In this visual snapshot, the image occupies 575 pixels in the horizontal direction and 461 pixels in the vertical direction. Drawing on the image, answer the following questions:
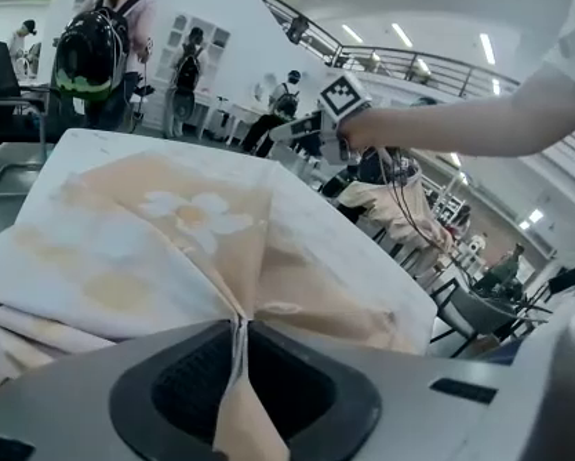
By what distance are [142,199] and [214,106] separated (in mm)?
3779

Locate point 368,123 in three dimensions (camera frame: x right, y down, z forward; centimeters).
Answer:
(14.2, -17.5, 32.7)

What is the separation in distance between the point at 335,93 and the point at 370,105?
6.3cm

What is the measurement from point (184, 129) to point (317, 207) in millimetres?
3606

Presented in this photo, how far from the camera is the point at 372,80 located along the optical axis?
421.5cm

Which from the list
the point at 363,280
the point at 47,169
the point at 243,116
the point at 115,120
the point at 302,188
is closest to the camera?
the point at 47,169

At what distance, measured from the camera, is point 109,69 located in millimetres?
543

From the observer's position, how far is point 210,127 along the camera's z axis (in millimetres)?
3308

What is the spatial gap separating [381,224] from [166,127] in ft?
10.195

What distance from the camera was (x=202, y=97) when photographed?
2.762 metres

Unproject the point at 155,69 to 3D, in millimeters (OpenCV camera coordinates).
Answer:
(-1909, -2513, 2260)

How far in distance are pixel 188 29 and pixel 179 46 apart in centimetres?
29.7

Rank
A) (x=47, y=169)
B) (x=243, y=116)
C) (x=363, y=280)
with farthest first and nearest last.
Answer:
(x=243, y=116) > (x=363, y=280) > (x=47, y=169)

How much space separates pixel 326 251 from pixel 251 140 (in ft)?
11.663

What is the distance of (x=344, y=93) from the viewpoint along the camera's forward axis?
0.316 meters

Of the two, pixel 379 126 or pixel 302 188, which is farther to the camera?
pixel 302 188

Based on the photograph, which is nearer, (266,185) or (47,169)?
(47,169)

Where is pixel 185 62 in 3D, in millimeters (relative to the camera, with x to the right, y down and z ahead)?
(-1245, -2256, 2063)

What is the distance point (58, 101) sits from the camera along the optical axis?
0.791m

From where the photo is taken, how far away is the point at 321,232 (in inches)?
18.21

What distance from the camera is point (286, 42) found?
10.349ft

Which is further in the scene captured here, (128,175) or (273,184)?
(273,184)

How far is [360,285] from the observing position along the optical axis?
37.5 cm
